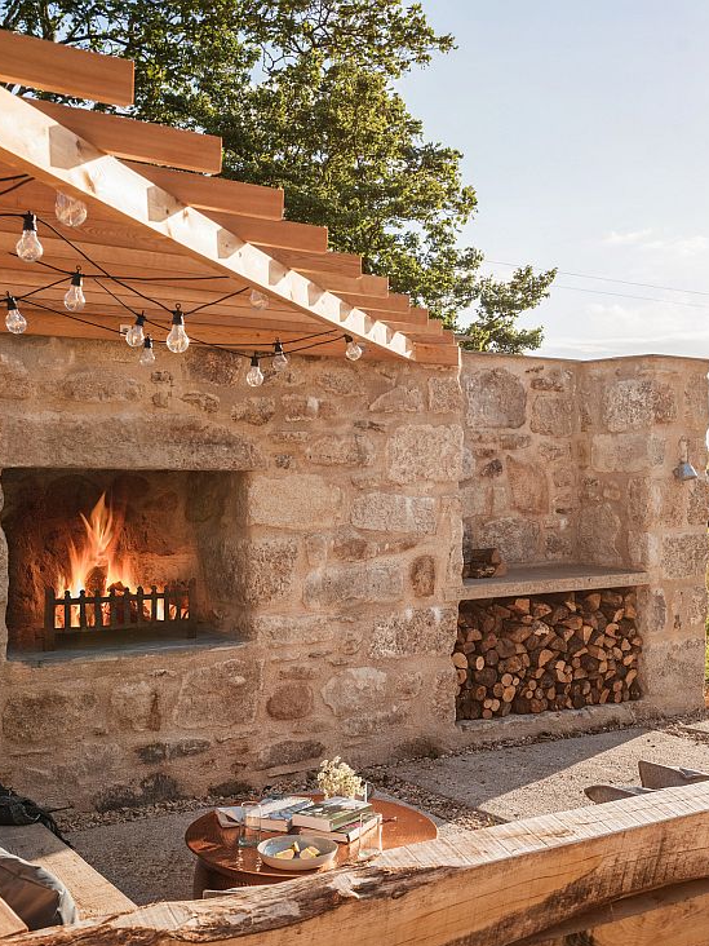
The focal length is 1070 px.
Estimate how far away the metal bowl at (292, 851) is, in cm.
301.0
